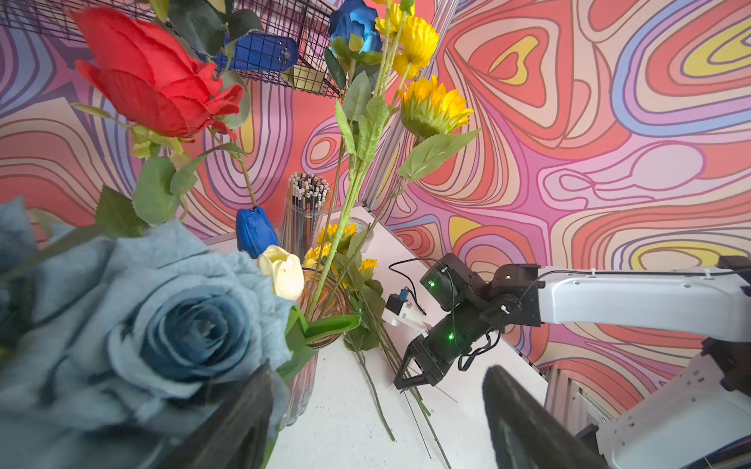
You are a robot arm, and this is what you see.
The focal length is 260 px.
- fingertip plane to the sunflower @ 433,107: 22.8 cm.
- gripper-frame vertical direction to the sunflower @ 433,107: Up.
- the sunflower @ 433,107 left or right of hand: Right.
